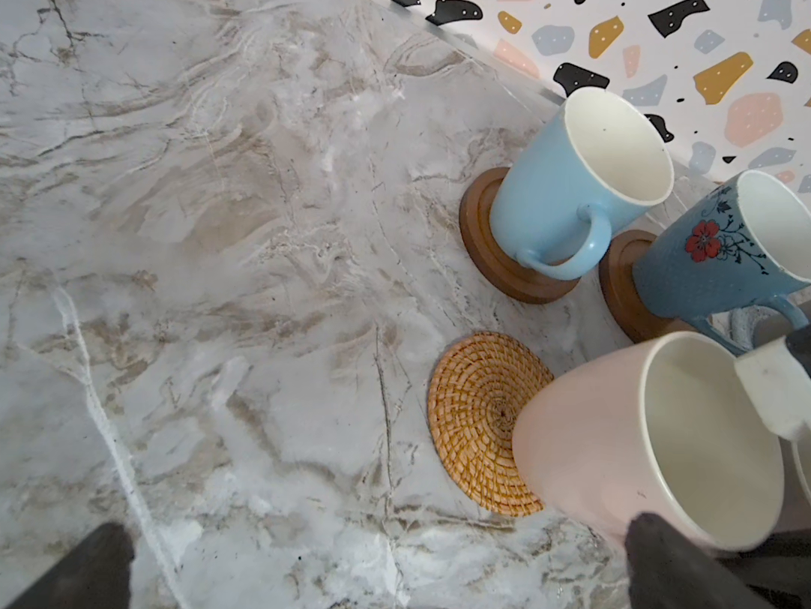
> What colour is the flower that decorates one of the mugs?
Red
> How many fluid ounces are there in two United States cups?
There are 16 United States fluid ounces in two United States cups.
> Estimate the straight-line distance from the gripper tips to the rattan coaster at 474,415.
23.1 cm.
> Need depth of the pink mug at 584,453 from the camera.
21.9 cm.
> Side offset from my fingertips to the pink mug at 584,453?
Right: 9.0 cm.
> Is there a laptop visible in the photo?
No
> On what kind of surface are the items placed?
The items are placed on a grey and white surface with a marble-like pattern.
